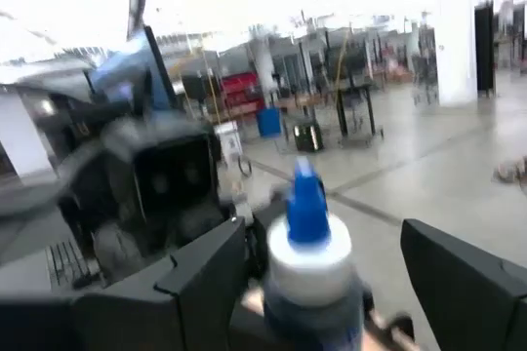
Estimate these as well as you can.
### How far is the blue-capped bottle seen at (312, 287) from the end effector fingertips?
Distance is 2 cm.

